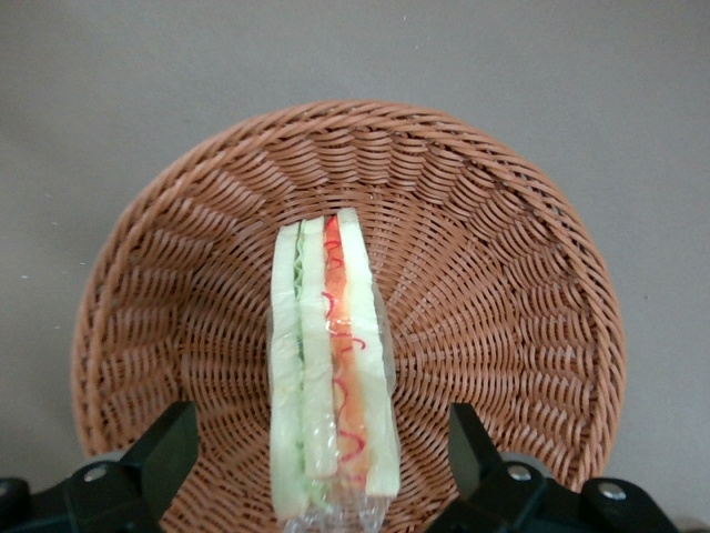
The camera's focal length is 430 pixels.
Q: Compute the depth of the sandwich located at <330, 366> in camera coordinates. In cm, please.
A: About 17.8 centimeters from the camera.
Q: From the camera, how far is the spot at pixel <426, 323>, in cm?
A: Approximately 27.1 centimeters.
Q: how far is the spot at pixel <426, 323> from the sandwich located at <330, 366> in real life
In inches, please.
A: 4.3 inches or so.
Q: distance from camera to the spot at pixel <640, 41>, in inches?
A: It's about 10.9 inches away.
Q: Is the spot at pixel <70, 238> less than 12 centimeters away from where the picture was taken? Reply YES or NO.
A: NO
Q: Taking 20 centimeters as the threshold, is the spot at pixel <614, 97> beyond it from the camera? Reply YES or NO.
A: YES
